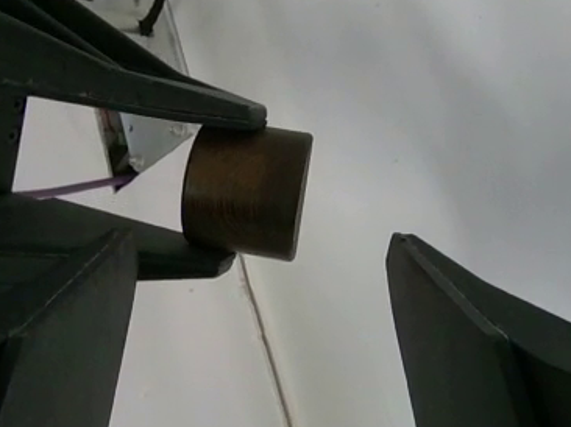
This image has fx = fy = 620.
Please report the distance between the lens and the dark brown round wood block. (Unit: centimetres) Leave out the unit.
15.5
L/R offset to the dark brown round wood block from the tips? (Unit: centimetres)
left 0.3
